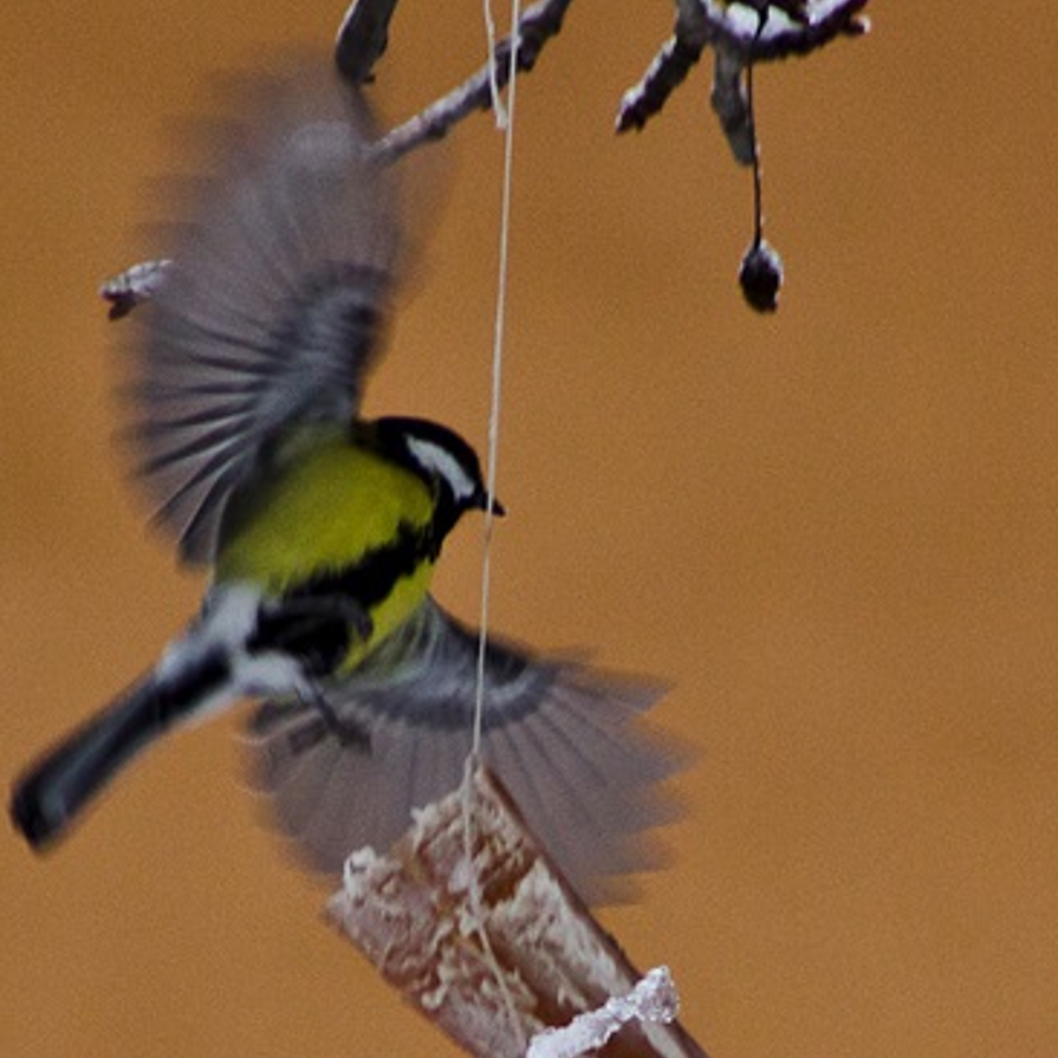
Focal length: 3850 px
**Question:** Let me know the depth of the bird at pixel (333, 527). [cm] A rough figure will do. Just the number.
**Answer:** 95

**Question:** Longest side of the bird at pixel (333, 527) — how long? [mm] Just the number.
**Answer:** 216

